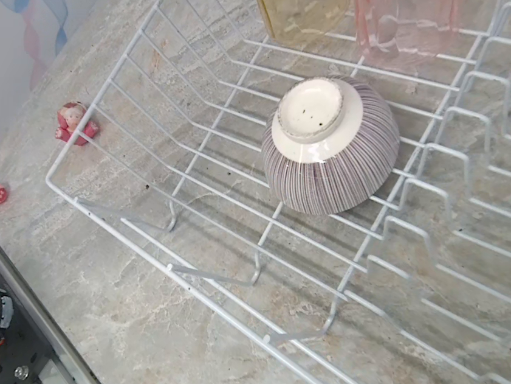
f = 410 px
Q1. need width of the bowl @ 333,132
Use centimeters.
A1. 10.3 cm, roughly.

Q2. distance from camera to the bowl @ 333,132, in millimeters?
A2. I'd say 290 mm.

